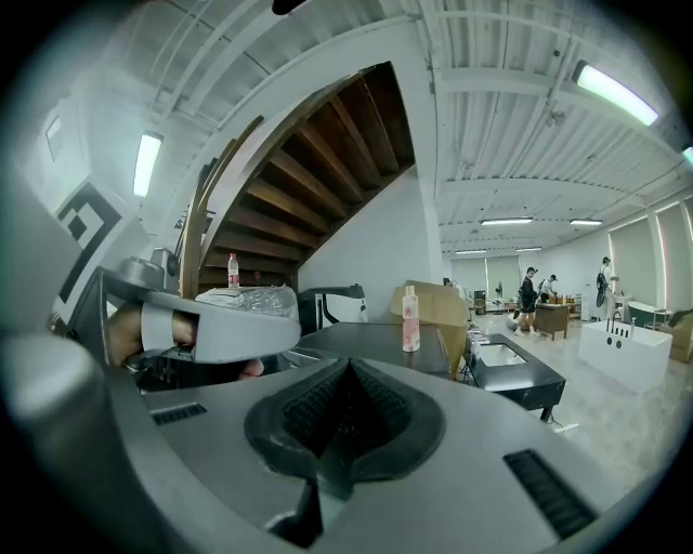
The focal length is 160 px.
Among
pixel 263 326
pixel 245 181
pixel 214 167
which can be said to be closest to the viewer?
pixel 263 326

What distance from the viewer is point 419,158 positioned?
139.6 cm

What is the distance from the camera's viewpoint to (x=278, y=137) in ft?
2.56

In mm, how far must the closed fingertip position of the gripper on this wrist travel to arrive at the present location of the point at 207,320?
86

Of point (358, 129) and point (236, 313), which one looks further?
point (358, 129)

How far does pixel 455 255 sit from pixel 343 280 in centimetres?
410.9

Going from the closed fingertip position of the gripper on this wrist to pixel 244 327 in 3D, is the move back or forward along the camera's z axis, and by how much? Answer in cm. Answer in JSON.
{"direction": "back", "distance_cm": 1.9}

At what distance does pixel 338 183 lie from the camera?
4.787ft

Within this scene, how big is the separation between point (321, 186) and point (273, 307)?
1.17 m

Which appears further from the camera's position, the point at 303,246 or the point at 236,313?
the point at 303,246

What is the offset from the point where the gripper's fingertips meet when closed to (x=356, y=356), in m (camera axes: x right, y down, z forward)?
(0.028, 0.191, 0.380)

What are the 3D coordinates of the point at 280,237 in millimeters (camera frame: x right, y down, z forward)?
(-711, -430, 1578)

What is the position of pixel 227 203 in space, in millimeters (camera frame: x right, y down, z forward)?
(-899, -555, 976)

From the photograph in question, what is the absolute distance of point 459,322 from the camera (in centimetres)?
94.0

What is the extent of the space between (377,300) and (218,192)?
2.09m

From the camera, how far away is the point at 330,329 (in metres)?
0.85

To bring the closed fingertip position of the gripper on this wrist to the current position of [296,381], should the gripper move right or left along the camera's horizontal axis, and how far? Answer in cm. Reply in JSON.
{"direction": "left", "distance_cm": 2.0}

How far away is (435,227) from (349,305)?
67.30 inches

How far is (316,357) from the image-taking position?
48.3 centimetres

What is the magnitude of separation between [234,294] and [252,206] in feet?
2.81

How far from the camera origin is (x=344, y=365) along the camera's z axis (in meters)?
0.10

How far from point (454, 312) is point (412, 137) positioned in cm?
151.1

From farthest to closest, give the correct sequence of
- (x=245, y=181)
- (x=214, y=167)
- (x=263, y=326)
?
1. (x=214, y=167)
2. (x=245, y=181)
3. (x=263, y=326)

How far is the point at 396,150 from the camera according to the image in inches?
59.82

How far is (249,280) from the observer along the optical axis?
1748 millimetres

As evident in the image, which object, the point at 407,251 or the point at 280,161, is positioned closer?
the point at 280,161

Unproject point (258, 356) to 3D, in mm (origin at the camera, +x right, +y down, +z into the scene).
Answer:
(-60, 50, 92)
